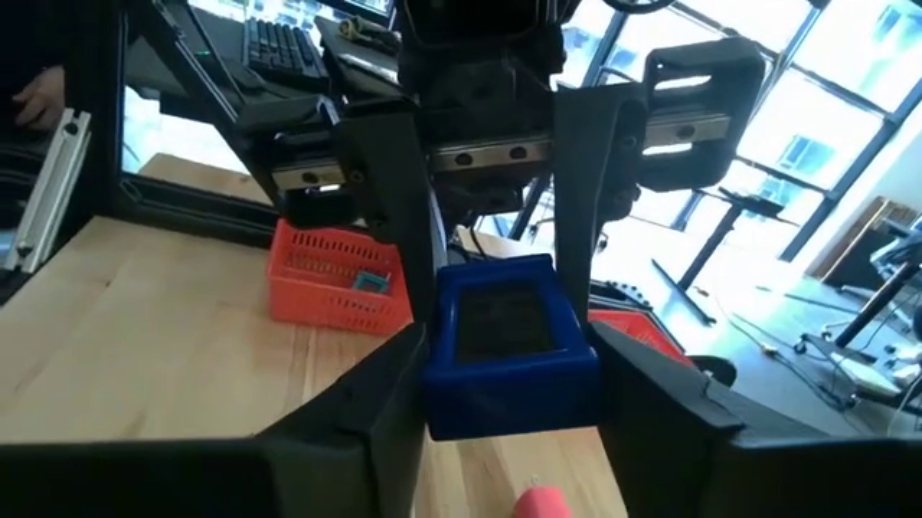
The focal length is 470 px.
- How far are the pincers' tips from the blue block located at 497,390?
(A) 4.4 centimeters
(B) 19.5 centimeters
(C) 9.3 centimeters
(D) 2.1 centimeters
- (D)
